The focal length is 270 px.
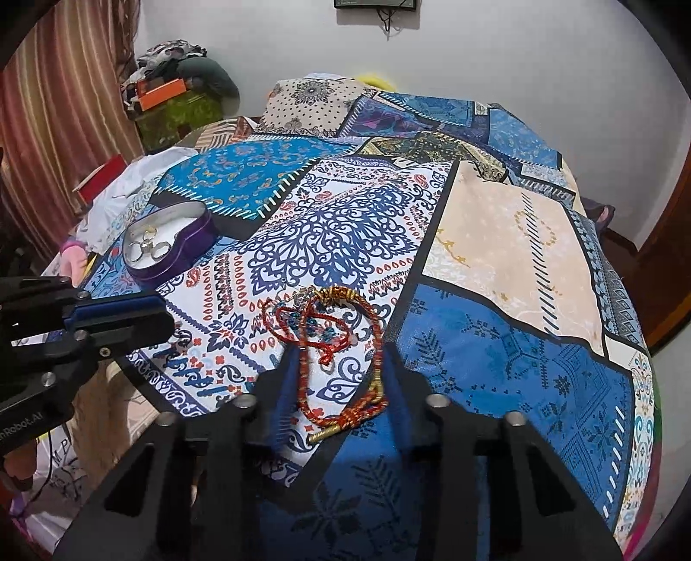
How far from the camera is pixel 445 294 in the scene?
14.3cm

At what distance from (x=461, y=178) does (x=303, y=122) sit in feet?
1.431

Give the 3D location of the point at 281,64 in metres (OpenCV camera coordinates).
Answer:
(-0.316, -1.287, 1.128)

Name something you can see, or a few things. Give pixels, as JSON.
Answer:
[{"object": "bangle", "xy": [378, 345]}]

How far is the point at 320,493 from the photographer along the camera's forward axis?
6.7cm

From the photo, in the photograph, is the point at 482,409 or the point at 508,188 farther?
the point at 508,188

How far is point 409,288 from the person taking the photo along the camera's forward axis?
0.482 feet

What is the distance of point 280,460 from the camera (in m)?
0.077

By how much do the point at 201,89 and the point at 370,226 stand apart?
5.681 ft

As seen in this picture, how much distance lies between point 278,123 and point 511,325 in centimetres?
62.6

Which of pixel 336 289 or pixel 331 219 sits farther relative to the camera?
pixel 331 219

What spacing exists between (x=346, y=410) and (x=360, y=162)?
289 mm

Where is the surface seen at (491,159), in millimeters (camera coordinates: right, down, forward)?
(274, -222, 374)

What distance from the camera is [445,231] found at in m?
0.185

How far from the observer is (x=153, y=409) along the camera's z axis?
8.9 cm

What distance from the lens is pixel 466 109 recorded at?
572 mm

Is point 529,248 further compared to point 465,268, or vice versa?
point 529,248

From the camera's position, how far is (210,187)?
299 mm
